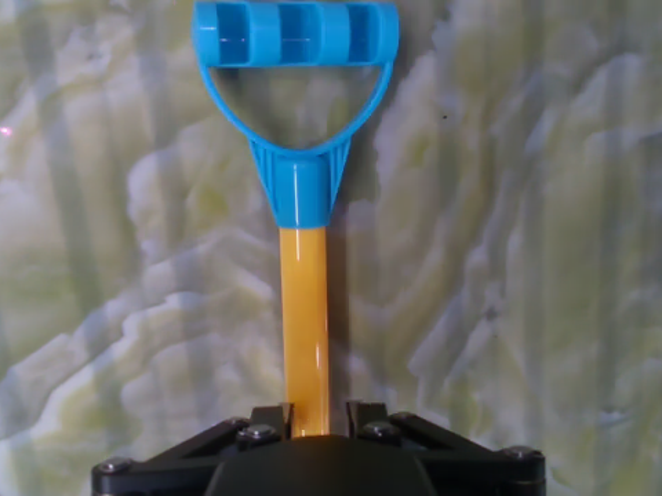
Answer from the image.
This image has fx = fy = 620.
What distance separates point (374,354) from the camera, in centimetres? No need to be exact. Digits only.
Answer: 29
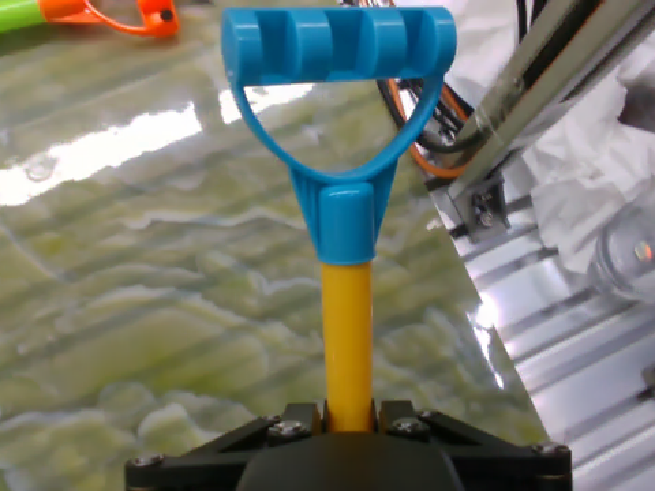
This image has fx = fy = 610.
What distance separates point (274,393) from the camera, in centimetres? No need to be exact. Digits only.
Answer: 41
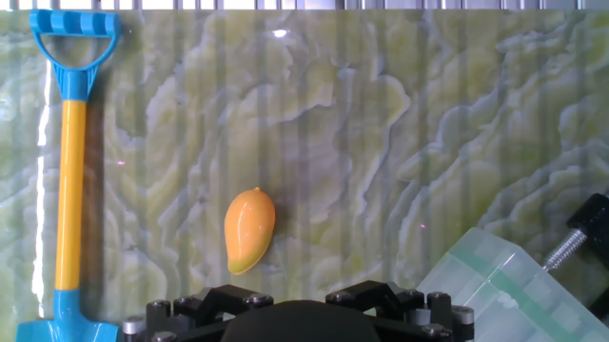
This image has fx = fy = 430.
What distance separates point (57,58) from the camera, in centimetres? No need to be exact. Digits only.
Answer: 42
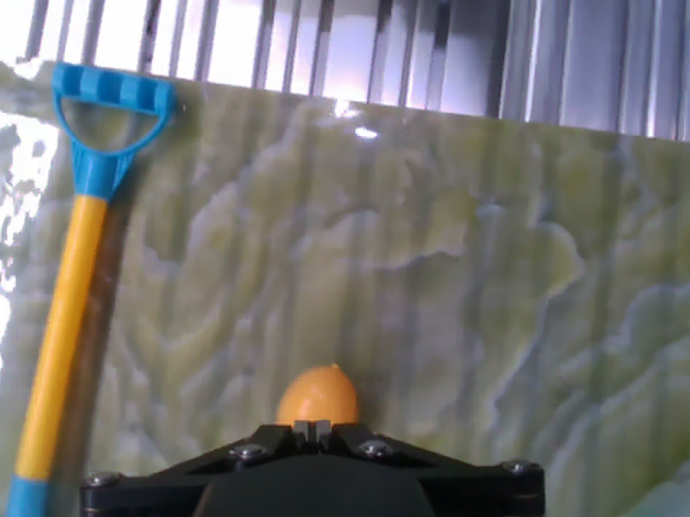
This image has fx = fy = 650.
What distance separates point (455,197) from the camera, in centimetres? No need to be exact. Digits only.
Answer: 43
